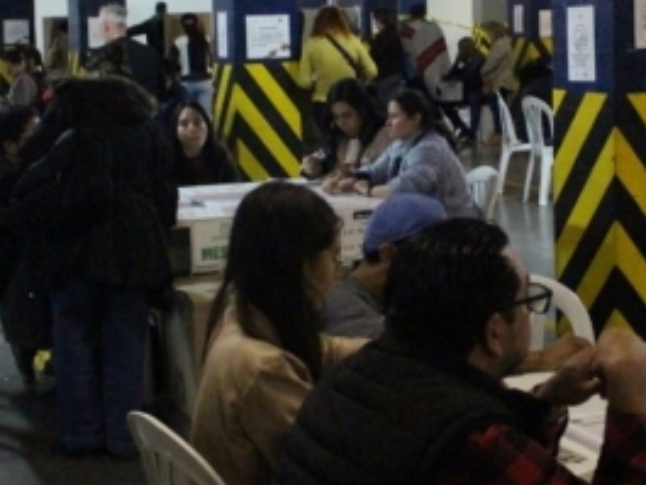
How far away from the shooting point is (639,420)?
1844 millimetres

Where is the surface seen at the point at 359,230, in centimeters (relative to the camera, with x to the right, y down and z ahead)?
(14, -5, 507)

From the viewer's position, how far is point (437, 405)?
68.9 inches

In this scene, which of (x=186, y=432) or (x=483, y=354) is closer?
(x=483, y=354)

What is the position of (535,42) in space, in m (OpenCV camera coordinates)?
(2.45, -2.31, 15.73)

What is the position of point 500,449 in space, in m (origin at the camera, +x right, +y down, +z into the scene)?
(0.22, 0.26, 1.72)

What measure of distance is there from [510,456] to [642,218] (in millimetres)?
3508

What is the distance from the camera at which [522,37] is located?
52.5 ft

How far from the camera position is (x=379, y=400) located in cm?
181

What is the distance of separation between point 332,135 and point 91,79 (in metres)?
1.83

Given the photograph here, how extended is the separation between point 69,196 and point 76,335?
0.50 m

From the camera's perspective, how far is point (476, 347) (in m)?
1.87

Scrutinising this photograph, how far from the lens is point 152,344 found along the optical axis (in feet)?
17.4

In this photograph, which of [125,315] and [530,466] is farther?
[125,315]

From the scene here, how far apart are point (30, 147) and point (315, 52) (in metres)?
4.54

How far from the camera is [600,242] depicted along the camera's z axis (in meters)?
5.12

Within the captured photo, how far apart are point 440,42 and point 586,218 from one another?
28.4 ft

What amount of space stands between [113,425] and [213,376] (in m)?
2.43

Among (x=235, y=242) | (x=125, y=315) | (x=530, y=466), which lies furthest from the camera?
(x=125, y=315)

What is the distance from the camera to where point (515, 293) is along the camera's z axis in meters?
1.88

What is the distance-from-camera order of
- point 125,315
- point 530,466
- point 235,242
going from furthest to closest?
point 125,315
point 235,242
point 530,466

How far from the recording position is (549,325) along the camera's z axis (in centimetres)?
595
